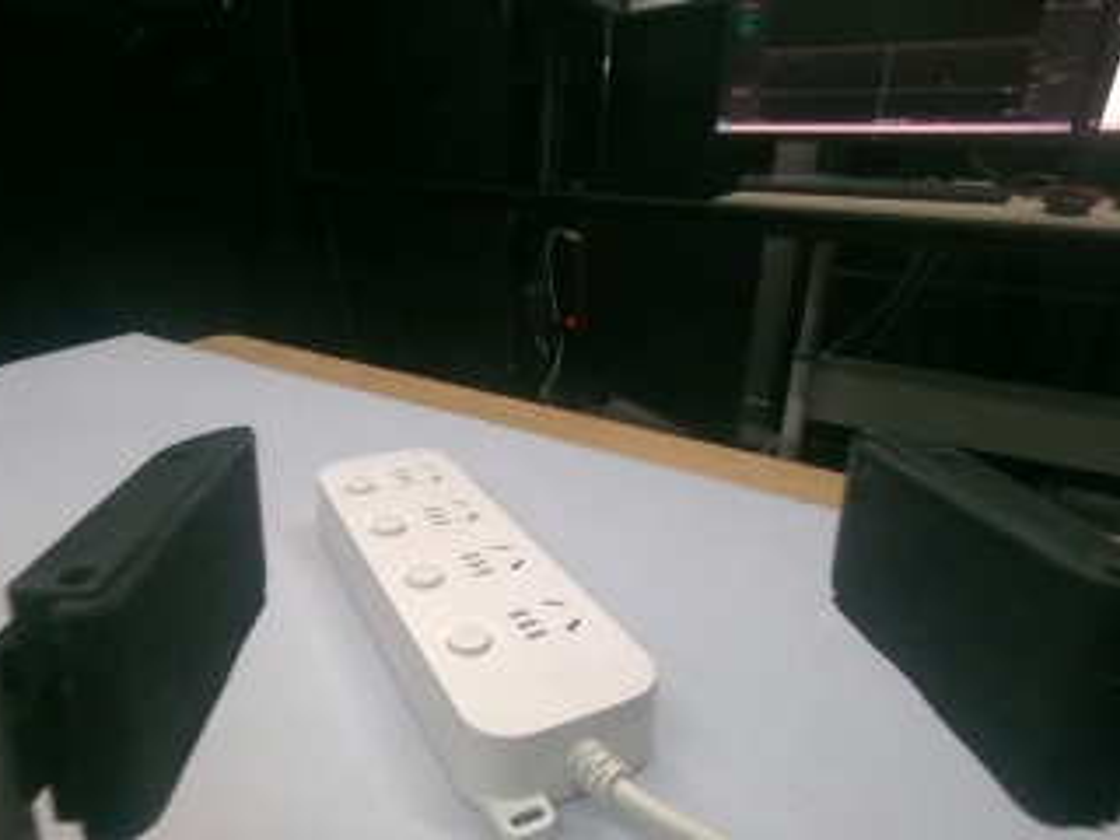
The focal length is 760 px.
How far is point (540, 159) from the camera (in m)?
1.944
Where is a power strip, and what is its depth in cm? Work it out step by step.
Position in the image: (484, 621)
Endpoints: (394, 674), (557, 565)
Apparent size = √((557 - 394)² + (674 - 565)²) = 196 px
Real size ≈ 7.4 cm
Distance from the camera = focal length · real size / apparent size = 760 · 7.4 / 196 = 28.7 cm
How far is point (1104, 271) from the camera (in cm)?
161.1
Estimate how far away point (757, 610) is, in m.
0.327
